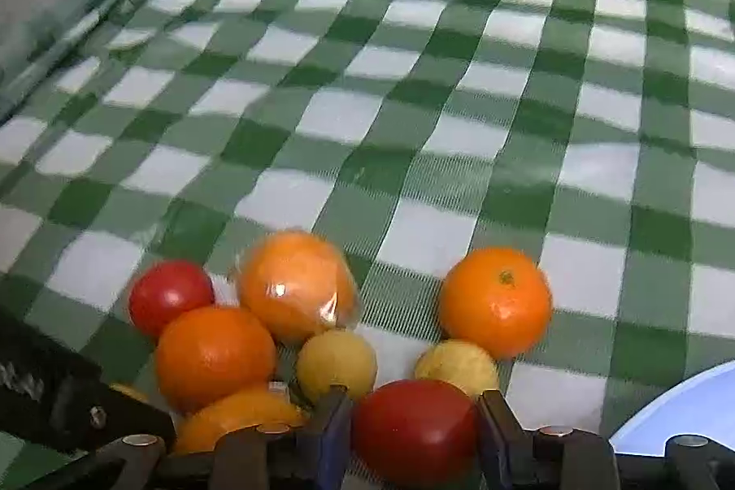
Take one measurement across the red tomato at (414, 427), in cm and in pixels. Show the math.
Actual span ≈ 2.6 cm
Edges: (414, 379), (414, 487)
Apparent span = 487 − 379 = 108 px
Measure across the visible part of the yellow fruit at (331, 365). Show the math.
Actual span ≈ 2.5 cm
Edges: (295, 367), (377, 364)
Apparent span = √((377 − 295)² + (367 − 364)²) = 82 px
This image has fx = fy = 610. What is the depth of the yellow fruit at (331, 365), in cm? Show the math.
Depth = focal length × actual span ÷ apparent span = 610 × 2.5 ÷ 82 = 18.6 cm
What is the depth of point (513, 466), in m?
0.101
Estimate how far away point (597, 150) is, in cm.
26.4
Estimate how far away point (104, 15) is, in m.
0.356
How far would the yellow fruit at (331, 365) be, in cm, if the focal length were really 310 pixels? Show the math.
Depth = focal length × actual span ÷ apparent span = 310 × 2.5 ÷ 82 = 9.5 cm
